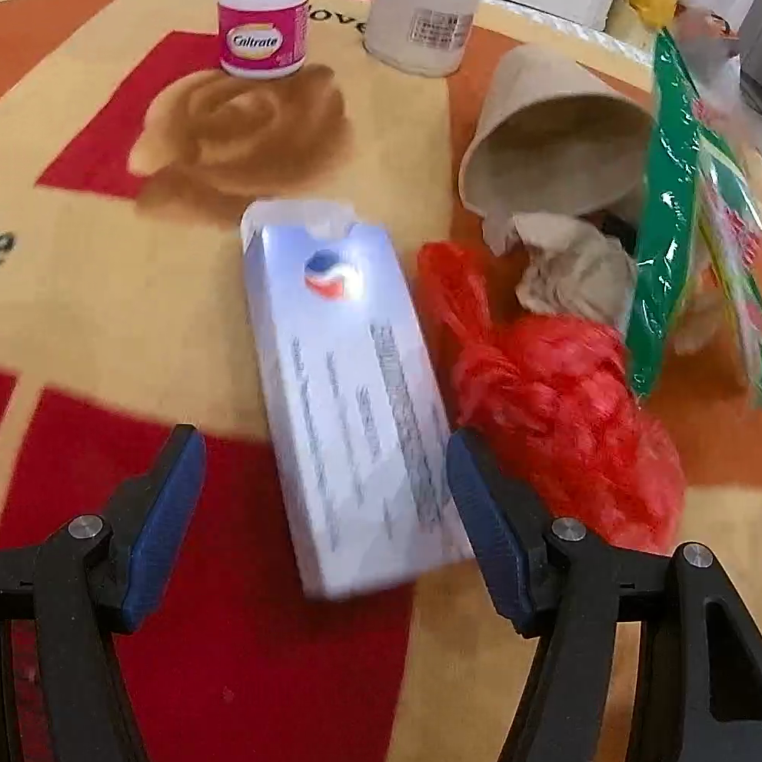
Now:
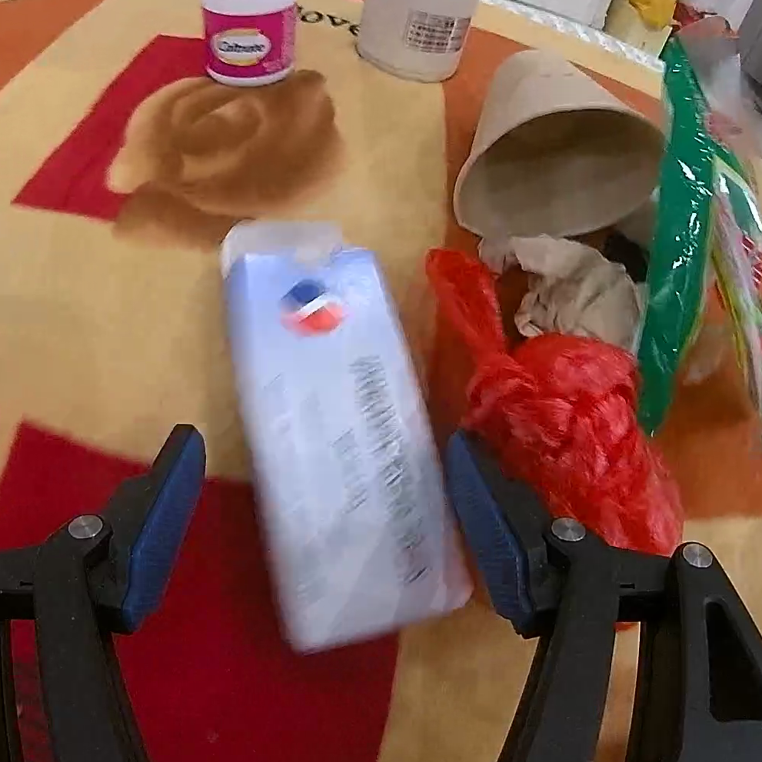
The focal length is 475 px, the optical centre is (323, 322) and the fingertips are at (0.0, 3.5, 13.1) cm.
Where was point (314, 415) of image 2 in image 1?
[329, 375]
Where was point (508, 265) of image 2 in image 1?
[510, 243]
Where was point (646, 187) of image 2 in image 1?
[637, 168]
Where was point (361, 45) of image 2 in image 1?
[367, 42]
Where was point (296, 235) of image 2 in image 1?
[311, 212]
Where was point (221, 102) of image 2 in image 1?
[235, 93]
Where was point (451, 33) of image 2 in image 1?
[454, 30]
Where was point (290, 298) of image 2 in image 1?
[306, 268]
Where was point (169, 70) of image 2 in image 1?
[183, 63]
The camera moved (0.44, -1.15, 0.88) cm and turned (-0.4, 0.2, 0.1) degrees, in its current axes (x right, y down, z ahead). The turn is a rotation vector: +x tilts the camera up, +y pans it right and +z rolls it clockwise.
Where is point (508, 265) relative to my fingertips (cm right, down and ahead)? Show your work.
In image 1: (510, 243)
Lens distortion: too large to triangulate
Estimated depth ≈ 17.4 cm
Right of the camera ≈ 7.2 cm
Down from the camera ≈ -2.2 cm
Offset = (right, down, depth) - fingertips = (7.2, -2.2, 17.4) - (0.0, 3.5, 13.1) = (7.2, -5.7, 4.3) cm
Is that point where the fingertips would close? no
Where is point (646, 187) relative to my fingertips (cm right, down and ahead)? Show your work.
In image 1: (637, 168)
Lens distortion: too large to triangulate
Estimated depth ≈ 15.6 cm
Right of the camera ≈ 13.2 cm
Down from the camera ≈ -5.5 cm
Offset = (right, down, depth) - fingertips = (13.2, -5.5, 15.6) - (0.0, 3.5, 13.1) = (13.2, -9.0, 2.5) cm
Is that point where the fingertips would close? no
